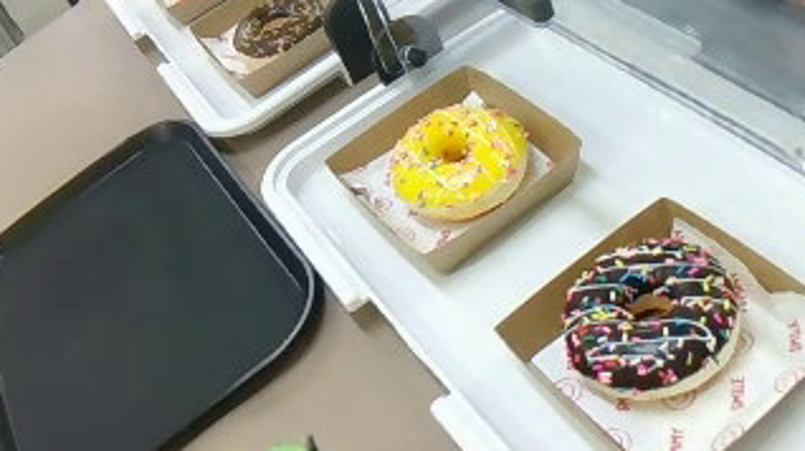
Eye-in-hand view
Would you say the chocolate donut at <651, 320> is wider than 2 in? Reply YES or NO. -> YES
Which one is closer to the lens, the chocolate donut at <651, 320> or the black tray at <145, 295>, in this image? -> chocolate donut
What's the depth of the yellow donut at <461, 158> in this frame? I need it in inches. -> 23.7
